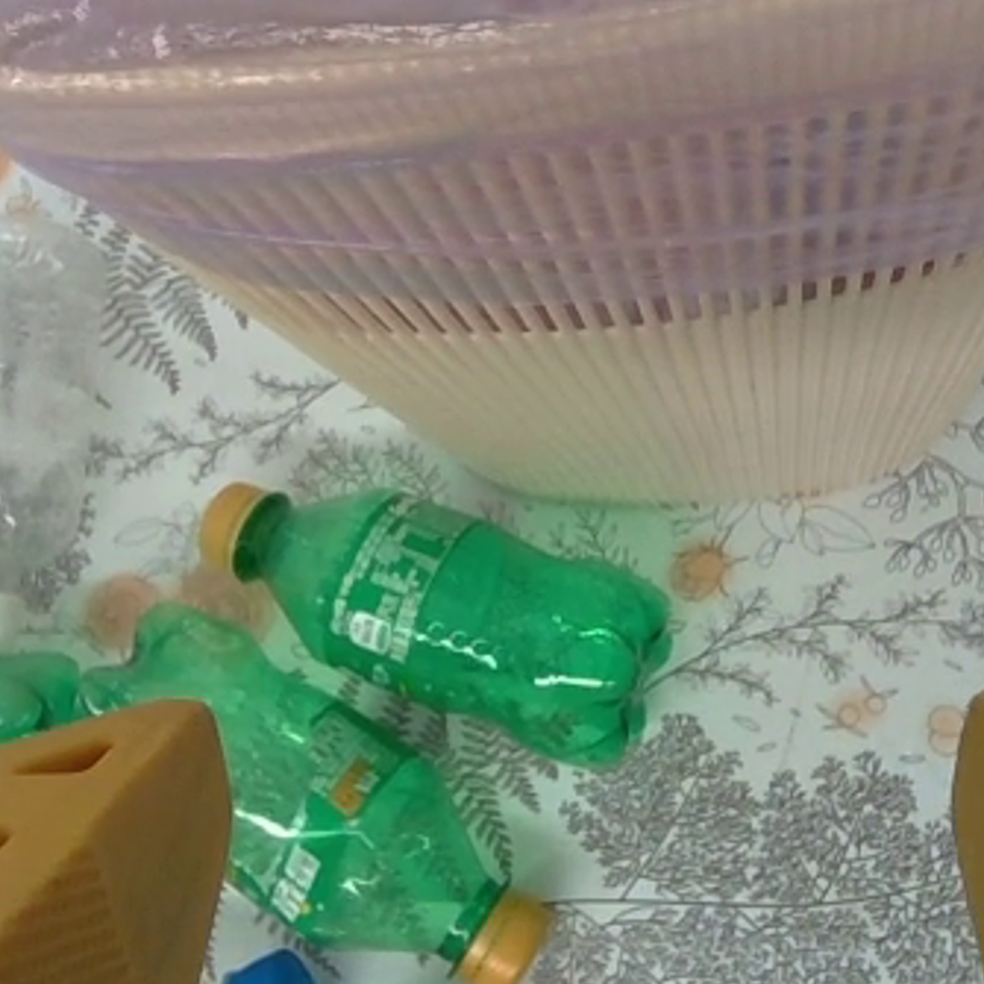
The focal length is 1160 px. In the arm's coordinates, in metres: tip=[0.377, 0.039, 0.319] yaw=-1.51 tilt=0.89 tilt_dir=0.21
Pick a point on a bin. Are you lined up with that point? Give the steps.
Bin: pixel (612, 309)
Going straight down, the gripper lands at: (761, 827)
Gap right in the picture: about -0.012 m
Gap up in the picture: about 0.083 m
Picture right, in the arm's axes = (cos(yaw), sin(yaw)) = (cos(-1.51), sin(-1.51)) = (0.061, -0.998)
Picture up, in the arm's axes = (-sin(yaw), cos(yaw)) = (0.998, 0.061)
Move = gap right * picture right + gap up * picture up = -0.012 * (0.061, -0.998) + 0.083 * (0.998, 0.061) = (0.082, 0.017) m
Target = tip + move = (0.377, 0.039) + (0.082, 0.017) = (0.459, 0.056) m
Distance to move = sqrt(0.082^2 + 0.017^2) = 0.084 m
Lined up (within 0.02 m)? 0.084 >= 0.02, so no
